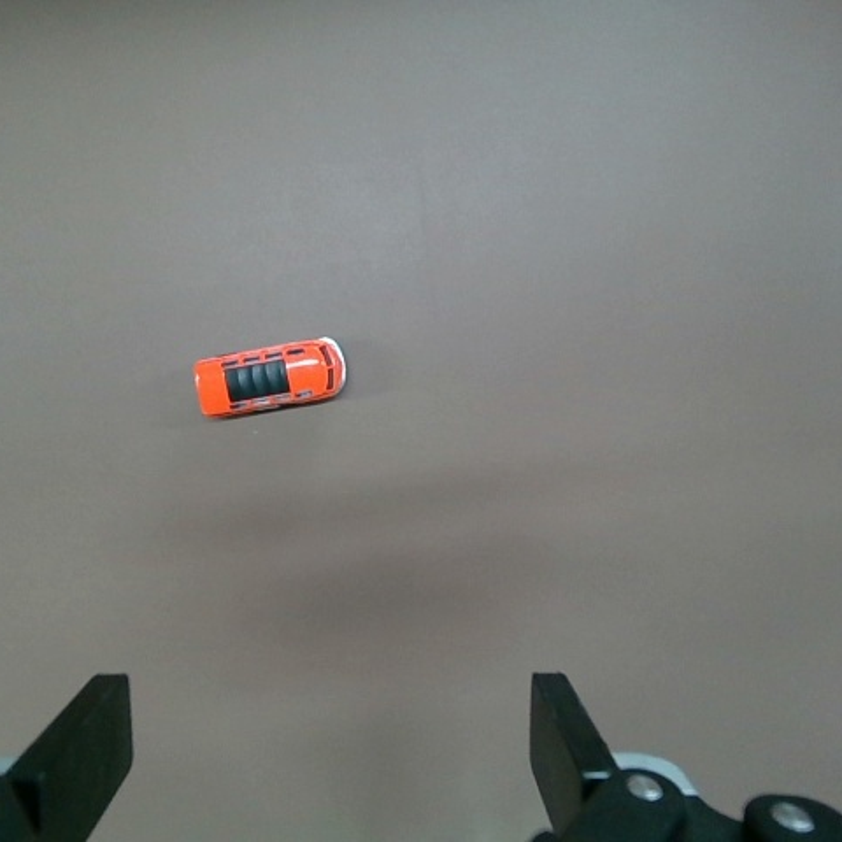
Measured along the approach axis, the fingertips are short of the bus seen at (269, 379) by 39.9 centimeters.
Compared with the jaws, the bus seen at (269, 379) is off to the left.
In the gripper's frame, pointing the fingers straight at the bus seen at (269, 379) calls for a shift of 7.7 centimeters to the left and 6.7 centimeters up.
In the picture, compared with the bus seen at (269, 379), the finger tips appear lower.
